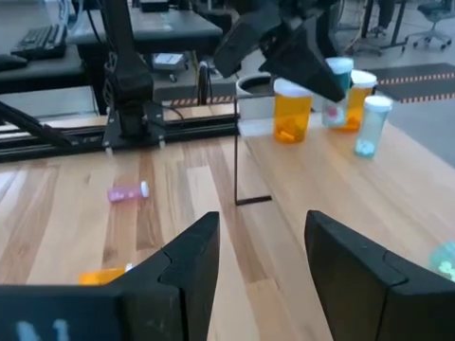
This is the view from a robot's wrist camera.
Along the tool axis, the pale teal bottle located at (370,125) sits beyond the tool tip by 0.226 metres.
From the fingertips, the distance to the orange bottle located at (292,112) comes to 0.253 metres.
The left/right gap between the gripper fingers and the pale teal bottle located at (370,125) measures 0.133 metres to the right.
